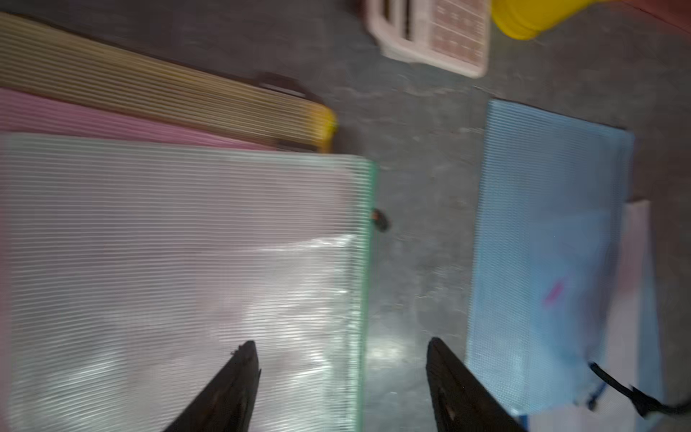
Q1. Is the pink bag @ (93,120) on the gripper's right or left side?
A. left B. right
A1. A

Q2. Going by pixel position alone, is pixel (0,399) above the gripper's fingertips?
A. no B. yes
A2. A

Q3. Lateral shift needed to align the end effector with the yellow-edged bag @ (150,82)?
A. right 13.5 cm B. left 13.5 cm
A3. B

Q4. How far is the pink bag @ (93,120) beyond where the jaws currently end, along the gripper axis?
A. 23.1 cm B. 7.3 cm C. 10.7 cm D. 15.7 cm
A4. C

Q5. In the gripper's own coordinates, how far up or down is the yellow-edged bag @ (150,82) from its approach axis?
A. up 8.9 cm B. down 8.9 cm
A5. A

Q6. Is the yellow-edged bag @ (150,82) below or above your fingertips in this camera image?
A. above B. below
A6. A

